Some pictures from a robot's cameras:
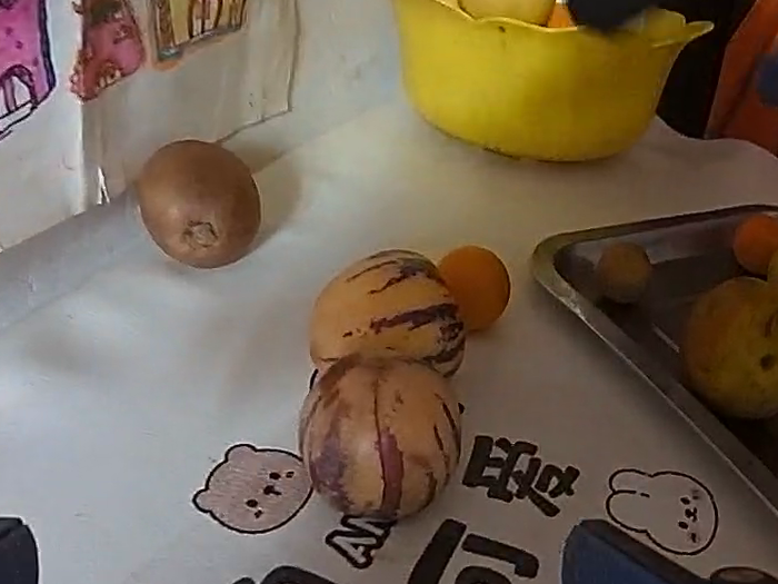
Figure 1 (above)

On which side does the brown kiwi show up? left
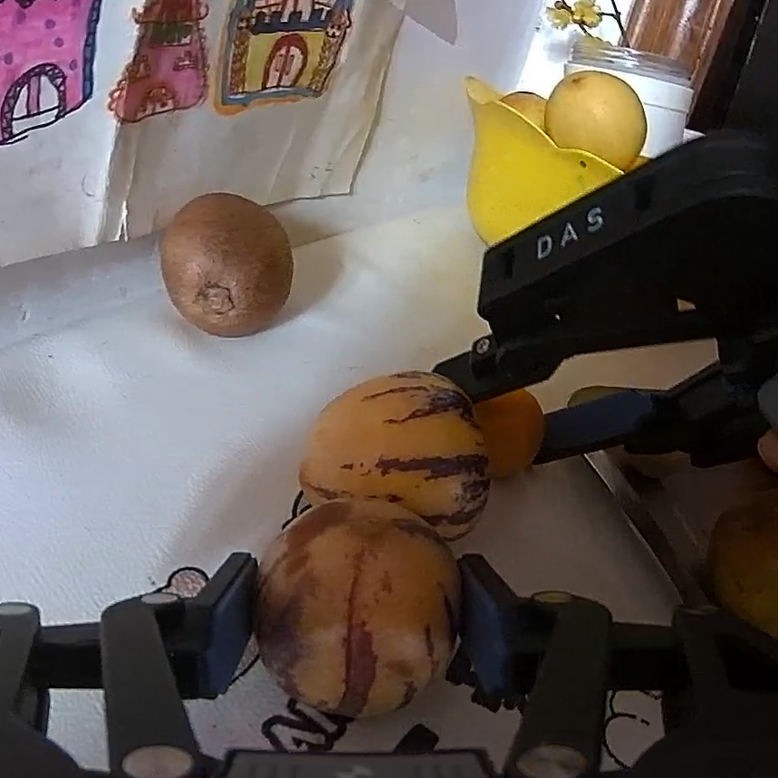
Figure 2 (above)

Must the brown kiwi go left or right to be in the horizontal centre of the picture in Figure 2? right
